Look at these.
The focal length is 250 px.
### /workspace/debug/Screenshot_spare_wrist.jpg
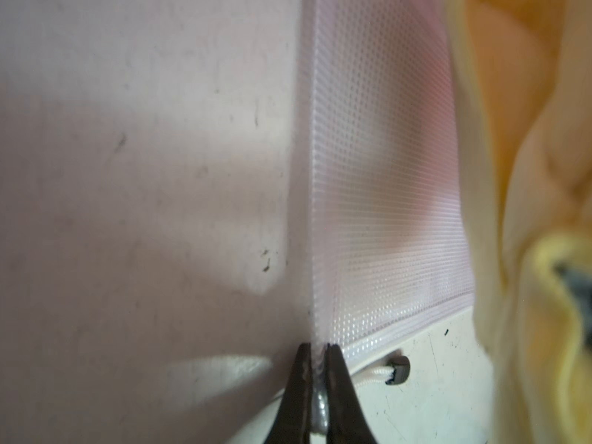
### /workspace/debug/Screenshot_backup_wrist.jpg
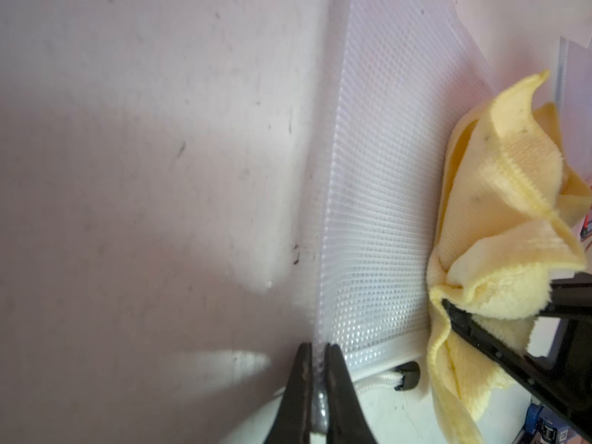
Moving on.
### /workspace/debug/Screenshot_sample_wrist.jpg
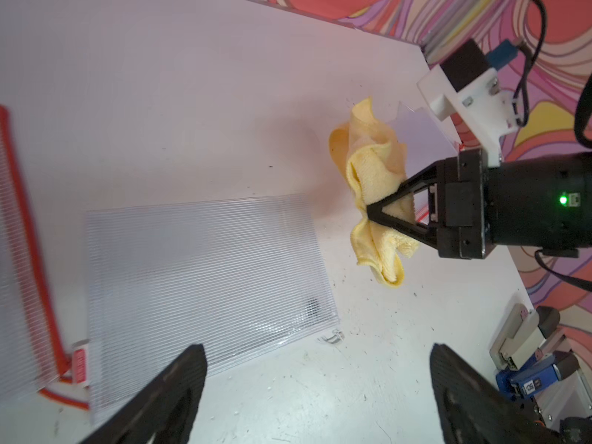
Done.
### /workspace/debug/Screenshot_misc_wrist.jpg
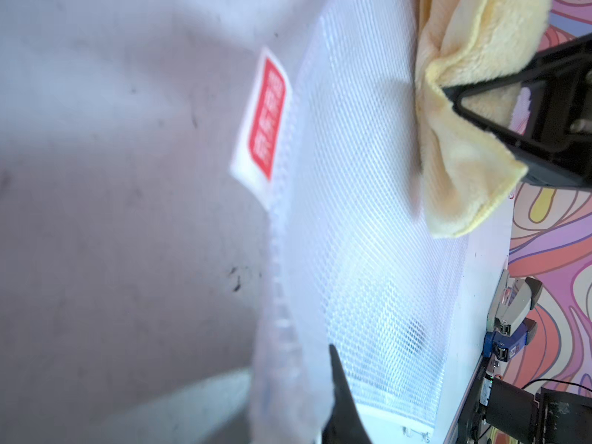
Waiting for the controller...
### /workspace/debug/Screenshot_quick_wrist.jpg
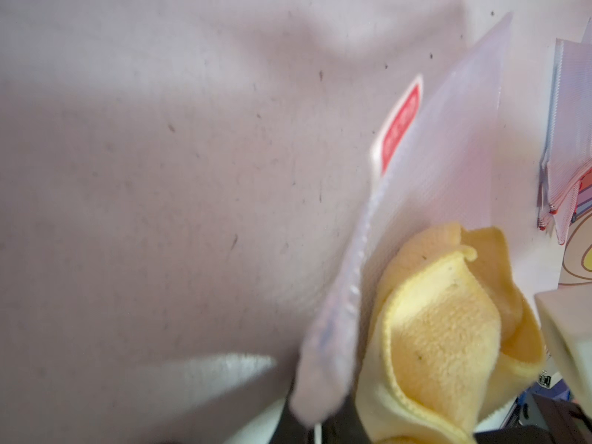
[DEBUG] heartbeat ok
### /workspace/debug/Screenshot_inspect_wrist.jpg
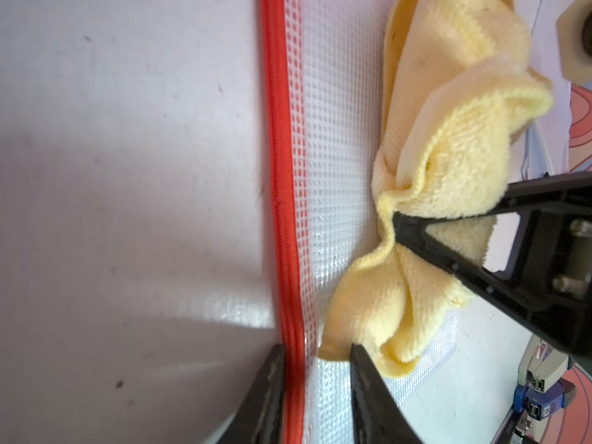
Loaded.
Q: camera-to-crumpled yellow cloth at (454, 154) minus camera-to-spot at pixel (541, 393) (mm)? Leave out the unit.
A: -284
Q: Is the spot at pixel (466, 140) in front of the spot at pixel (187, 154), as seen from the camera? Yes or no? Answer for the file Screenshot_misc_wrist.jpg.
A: No
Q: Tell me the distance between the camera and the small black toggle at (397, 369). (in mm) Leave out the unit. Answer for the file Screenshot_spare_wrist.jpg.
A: 134
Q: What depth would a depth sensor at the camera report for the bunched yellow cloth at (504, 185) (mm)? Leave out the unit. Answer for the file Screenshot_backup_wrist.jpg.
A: 97
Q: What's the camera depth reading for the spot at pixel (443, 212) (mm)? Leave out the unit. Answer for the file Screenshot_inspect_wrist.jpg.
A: 97
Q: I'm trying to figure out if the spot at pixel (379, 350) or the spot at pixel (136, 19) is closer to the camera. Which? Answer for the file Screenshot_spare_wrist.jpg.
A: spot at pixel (136, 19)
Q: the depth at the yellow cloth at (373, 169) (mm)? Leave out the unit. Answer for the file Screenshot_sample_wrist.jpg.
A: 207
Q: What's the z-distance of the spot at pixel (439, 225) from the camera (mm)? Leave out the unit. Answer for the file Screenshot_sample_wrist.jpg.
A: 169
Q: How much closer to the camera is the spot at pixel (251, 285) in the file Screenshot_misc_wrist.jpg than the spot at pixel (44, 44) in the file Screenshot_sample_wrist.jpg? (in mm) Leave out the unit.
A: 213
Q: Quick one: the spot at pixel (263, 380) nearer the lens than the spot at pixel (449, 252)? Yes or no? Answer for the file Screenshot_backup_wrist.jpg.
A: Yes
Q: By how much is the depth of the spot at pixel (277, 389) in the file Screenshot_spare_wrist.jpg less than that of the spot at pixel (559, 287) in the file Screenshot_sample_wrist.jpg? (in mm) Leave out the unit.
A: 403
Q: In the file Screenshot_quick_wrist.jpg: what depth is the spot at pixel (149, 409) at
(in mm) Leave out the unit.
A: 69
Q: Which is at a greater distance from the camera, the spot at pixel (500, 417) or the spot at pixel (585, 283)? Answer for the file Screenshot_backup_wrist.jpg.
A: spot at pixel (500, 417)
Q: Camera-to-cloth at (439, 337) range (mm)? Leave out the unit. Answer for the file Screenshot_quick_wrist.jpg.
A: 86
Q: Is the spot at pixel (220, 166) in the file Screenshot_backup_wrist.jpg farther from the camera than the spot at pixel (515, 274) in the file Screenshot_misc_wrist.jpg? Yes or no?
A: No
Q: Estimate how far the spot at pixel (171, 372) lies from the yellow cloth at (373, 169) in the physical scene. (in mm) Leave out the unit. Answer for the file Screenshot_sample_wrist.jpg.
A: 185
